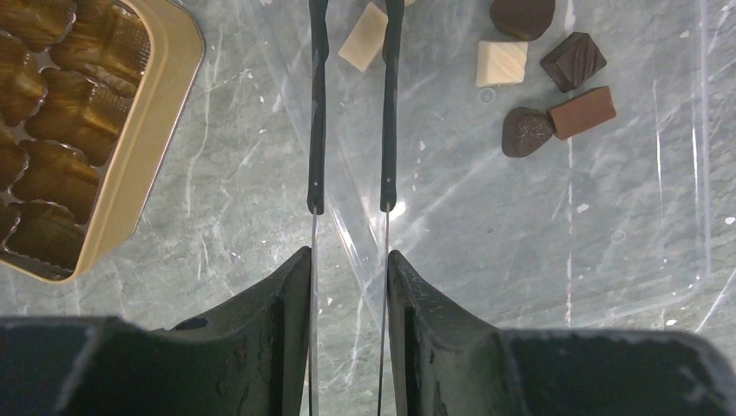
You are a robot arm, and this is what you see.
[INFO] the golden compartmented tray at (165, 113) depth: 229mm.
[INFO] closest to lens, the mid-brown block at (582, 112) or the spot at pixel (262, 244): The mid-brown block at (582, 112).
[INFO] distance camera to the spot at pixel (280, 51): 234mm.
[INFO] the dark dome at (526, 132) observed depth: 234mm.
